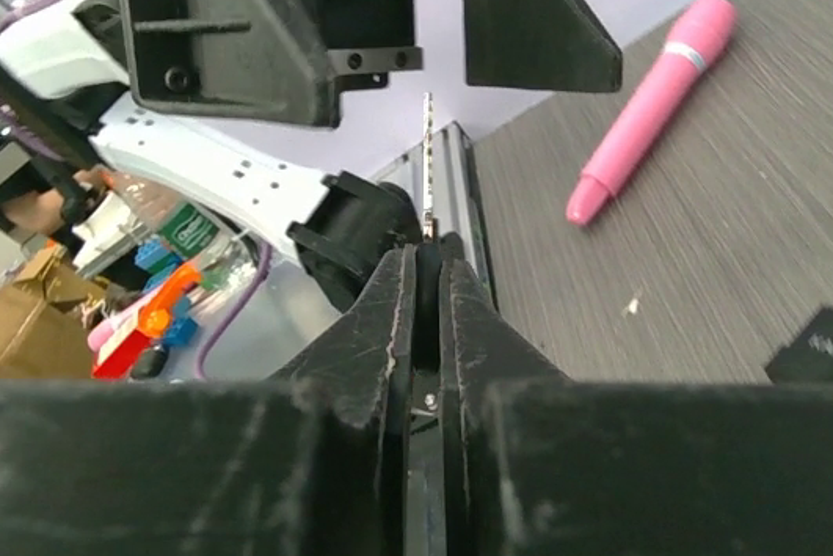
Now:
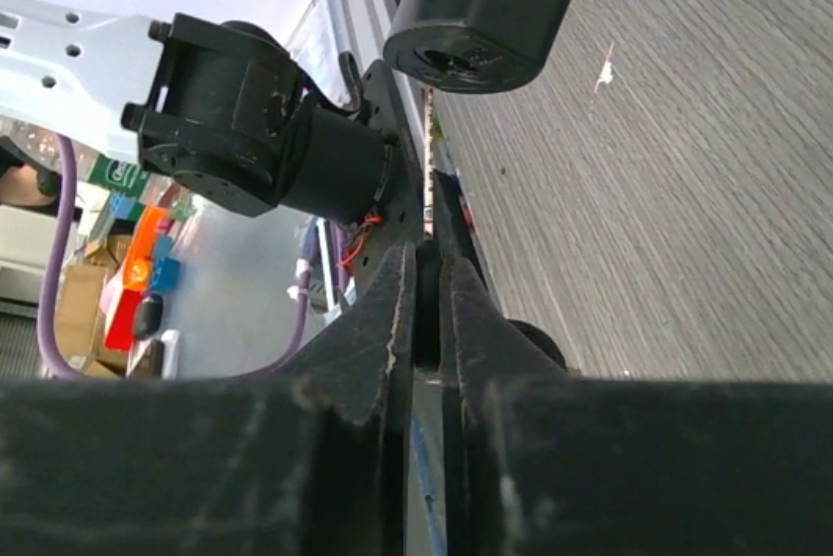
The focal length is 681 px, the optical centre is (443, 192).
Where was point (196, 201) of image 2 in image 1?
[234, 279]
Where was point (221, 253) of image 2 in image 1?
[247, 332]
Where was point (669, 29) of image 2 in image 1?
[680, 293]
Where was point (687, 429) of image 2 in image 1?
on the gripper
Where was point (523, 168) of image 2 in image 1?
[557, 348]
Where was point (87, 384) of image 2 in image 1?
on the gripper
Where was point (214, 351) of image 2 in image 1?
hidden
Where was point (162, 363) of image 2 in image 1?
hidden
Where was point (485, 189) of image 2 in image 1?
hidden
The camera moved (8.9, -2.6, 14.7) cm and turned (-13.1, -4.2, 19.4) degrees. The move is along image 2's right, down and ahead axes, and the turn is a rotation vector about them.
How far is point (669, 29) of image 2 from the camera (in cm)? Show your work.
Match in image 1: (680, 293)
Lens distortion: small
Corrected for the turn = (680, 293) rotated by (13.1, 4.2, -19.4) degrees = (733, 44)
Parallax in x = 733 − 669 = 64 px
Pixels from centre = 733 − 443 = 290 px
Depth = (focal length × move right − pixels from centre × move ahead) / parallax = (681 × 8.9 − 290 × 14.7) / 64 = (6060.9 − 4263) / 64 = 1797.9 / 64 = 28.1 cm
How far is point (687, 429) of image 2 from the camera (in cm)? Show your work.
Match in image 1: it moves with the camera, so can't triangulate
Estimated depth ≈ 3.3 cm
